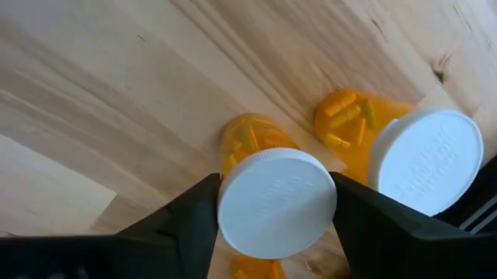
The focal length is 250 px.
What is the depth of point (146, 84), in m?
0.133
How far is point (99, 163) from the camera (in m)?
0.144
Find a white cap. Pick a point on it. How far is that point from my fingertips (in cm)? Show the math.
Where the fingertips would meet: pixel (277, 181), depth ~ 10.9 cm
White cap: pixel (278, 191), depth ~ 8.3 cm
Forward = object depth - fingertip depth = 8.3 - 10.9 = -2.6 cm
Right of the fingertips ~ -0.2 cm
Down from the fingertips ~ -0.1 cm
Distance = sqrt(forward**2 + right**2 + down**2) = sqrt((-2.6)**2 + (-0.2)**2 + (-0.1)**2) = 2.6 cm
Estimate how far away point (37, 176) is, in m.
0.141
